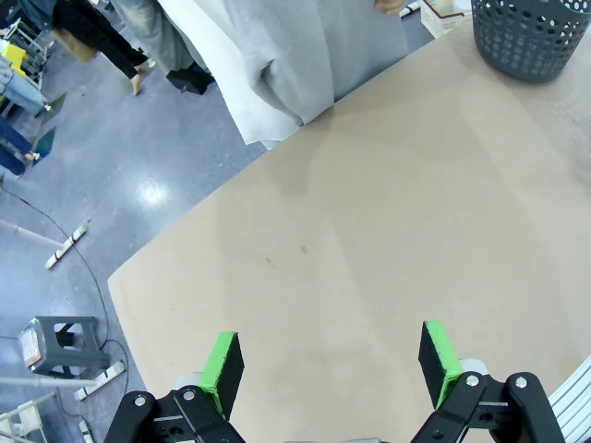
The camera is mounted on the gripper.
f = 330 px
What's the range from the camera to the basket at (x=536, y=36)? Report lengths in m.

0.343 m or so.

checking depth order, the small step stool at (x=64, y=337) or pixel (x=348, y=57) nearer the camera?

Pixel (x=348, y=57) sits closer.

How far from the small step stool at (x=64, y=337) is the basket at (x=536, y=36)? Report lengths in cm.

~233.0 cm

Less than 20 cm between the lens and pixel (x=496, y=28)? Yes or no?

No

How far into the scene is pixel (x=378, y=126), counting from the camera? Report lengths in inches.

It's about 20.7 in away.

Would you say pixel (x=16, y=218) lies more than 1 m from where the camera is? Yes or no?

Yes

